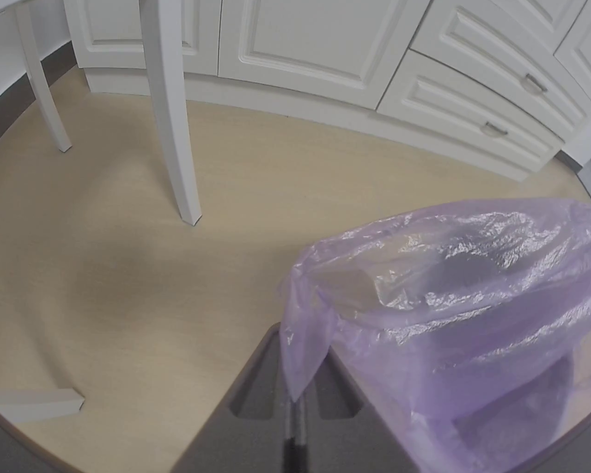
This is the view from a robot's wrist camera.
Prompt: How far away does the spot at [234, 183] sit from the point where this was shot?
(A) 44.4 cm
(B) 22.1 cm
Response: A

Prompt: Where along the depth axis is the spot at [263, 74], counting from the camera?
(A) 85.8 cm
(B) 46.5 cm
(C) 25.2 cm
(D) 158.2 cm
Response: B

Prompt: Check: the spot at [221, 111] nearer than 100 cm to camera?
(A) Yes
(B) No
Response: A

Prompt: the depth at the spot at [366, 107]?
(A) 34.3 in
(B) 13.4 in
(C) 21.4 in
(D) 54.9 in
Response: C

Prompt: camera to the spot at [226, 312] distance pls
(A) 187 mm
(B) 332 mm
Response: B

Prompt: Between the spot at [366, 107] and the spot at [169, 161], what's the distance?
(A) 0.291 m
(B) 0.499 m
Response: B

